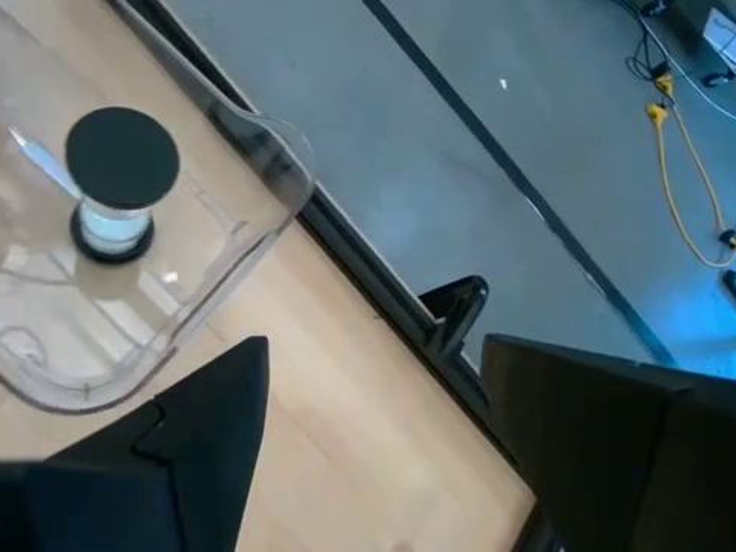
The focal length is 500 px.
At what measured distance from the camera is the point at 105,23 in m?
0.33

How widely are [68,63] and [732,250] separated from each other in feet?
9.23

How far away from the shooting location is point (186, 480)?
0.198 ft

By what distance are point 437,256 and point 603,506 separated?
4.862 feet

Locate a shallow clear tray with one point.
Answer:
(261,215)

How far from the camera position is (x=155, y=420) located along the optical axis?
6.6 cm

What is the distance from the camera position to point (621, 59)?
2.37 m

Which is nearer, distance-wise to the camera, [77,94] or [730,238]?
[77,94]

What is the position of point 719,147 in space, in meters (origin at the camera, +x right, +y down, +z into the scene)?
(1.765, -0.645, 2.604)

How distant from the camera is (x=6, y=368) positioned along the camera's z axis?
25.2 centimetres

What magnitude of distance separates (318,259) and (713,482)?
0.32m

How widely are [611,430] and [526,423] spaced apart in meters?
0.02

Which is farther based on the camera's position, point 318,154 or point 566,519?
point 318,154

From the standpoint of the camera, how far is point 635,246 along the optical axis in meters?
2.04

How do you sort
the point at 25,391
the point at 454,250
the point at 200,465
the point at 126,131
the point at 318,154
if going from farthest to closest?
the point at 454,250
the point at 318,154
the point at 25,391
the point at 126,131
the point at 200,465

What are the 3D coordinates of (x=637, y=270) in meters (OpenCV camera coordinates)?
(1.047, -0.021, 2.010)

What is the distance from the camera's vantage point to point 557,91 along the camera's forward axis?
206.3cm

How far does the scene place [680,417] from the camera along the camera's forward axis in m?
0.06
